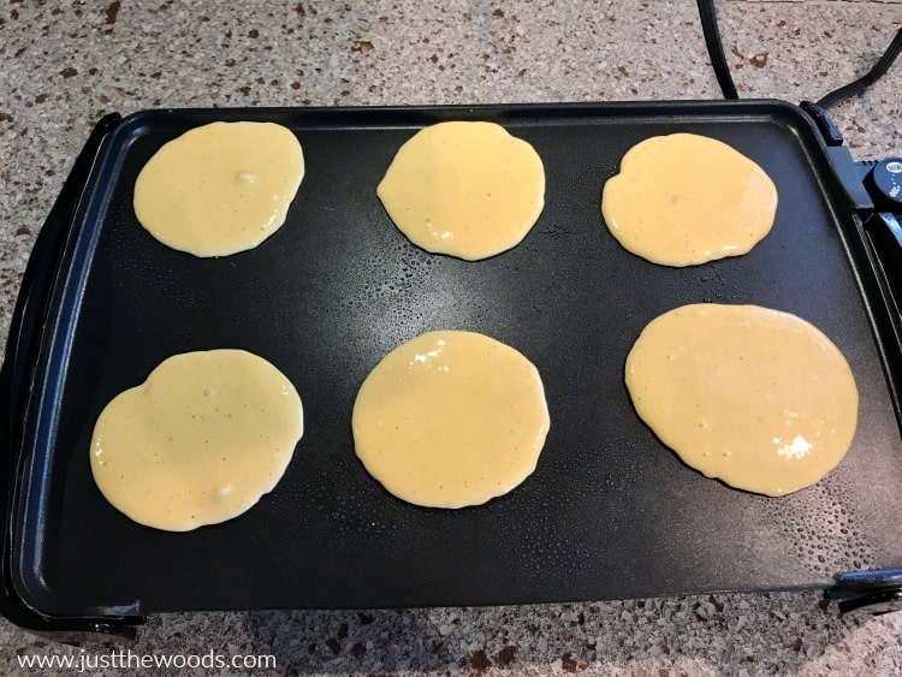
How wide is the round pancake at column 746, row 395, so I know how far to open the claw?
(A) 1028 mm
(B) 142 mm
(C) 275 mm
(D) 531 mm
B
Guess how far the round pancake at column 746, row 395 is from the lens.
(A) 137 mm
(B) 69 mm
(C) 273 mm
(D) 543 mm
D
